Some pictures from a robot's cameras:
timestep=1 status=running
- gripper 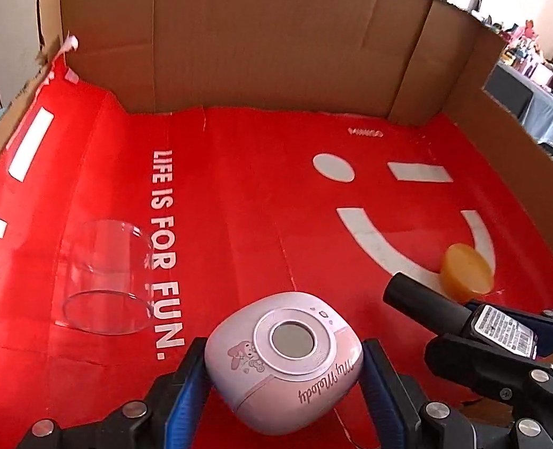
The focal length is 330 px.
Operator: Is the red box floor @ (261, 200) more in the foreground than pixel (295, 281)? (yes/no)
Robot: No.
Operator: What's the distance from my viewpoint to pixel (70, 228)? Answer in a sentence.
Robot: Its depth is about 0.139 m.
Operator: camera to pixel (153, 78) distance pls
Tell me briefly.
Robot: 0.221 m from the camera.
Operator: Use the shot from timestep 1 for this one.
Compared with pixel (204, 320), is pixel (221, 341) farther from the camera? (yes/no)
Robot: No.
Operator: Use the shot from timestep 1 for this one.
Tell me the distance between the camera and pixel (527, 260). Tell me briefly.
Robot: 0.204 m from the camera.
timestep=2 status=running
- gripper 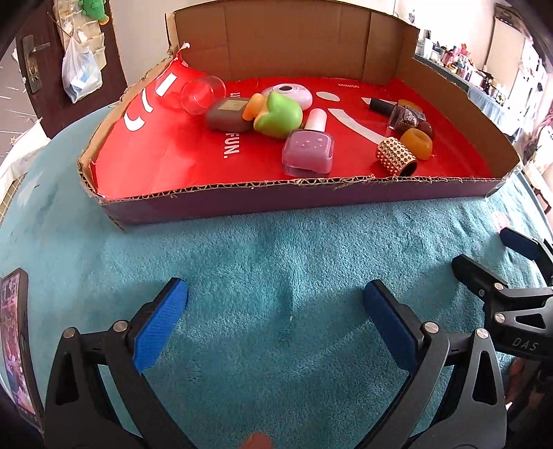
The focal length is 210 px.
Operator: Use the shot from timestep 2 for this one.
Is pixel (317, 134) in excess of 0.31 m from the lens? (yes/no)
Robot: No.
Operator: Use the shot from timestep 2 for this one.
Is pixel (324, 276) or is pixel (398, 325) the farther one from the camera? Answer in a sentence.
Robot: Pixel (324, 276) is the more distant one.
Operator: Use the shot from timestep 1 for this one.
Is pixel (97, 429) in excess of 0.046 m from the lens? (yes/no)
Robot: Yes.
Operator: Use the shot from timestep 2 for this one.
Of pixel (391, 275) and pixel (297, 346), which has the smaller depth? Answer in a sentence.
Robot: Pixel (297, 346) is closer.
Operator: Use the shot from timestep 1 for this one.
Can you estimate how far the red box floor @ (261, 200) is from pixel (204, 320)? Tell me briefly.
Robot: approx 0.083 m
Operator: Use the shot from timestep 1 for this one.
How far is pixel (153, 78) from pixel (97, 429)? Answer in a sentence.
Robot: It's about 0.235 m.
